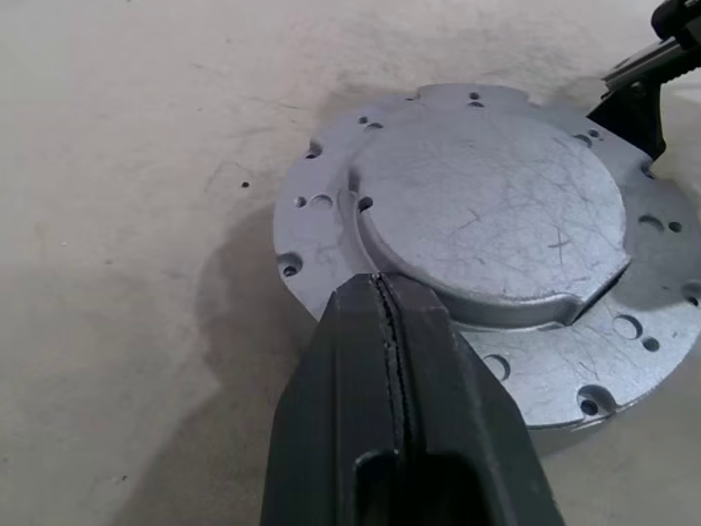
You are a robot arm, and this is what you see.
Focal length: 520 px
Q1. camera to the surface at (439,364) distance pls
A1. Around 6.6 centimetres.

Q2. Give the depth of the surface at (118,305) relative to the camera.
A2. Around 13.1 centimetres.

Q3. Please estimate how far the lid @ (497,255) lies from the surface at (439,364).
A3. Around 4.4 centimetres.

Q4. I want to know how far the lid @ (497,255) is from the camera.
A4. Around 10.4 centimetres.

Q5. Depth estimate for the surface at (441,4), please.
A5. Around 26.0 centimetres.

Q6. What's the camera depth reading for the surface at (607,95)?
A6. Around 18.9 centimetres.

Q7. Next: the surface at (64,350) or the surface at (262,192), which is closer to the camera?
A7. The surface at (64,350).

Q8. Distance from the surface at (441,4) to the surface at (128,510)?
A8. Around 25.6 centimetres.

